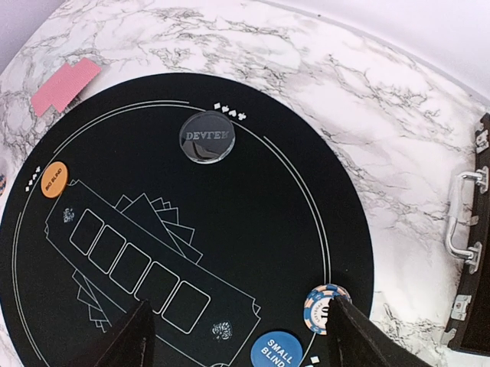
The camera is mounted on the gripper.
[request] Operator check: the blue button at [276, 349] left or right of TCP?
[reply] Right
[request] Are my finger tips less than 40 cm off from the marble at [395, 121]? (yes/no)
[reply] Yes
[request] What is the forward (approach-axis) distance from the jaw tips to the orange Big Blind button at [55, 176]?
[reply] Approximately 7.9 in
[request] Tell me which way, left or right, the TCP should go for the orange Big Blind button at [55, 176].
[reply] Left
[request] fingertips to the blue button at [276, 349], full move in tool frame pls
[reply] Right by 1.4 in, down by 5.7 in, forward by 2.3 in
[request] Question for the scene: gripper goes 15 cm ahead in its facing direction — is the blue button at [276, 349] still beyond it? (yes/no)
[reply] No
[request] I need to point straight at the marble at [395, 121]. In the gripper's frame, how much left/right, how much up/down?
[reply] Right by 7.5 in, up by 1.3 in
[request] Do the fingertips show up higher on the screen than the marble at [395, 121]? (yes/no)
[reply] No
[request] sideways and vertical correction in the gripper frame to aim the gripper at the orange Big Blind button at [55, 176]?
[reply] Left by 9.4 in, down by 1.2 in
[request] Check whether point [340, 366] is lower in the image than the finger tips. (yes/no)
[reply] Yes
